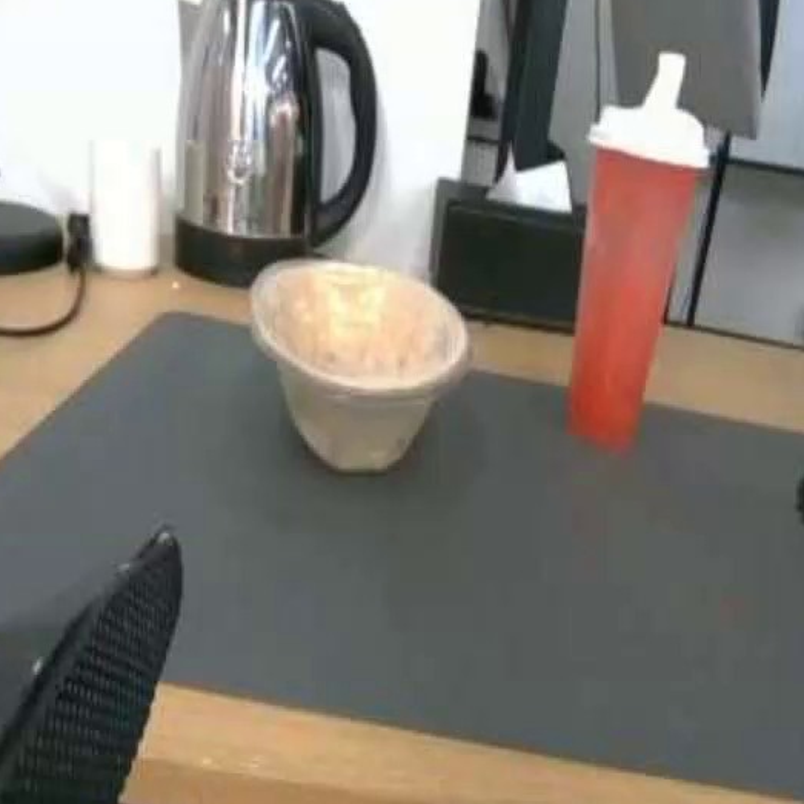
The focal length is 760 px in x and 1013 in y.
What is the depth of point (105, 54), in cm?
87.5
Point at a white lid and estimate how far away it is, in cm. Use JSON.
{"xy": [657, 129], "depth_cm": 52.9}
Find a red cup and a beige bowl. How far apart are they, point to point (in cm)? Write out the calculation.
Red cup: at (641, 199), depth ≈ 53.4 cm
Beige bowl: at (365, 342), depth ≈ 60.7 cm
Difference in the image plane ≈ 21.3 cm
Depth difference = 60.7 - 53.4 = 7.3 cm
Straight-line distance = sqrt(difference in the image plane^2 + depth difference^2) = sqrt(21.3^2 + 7.3^2) = 22.5 cm
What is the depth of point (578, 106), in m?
2.91
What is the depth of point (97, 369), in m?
0.58
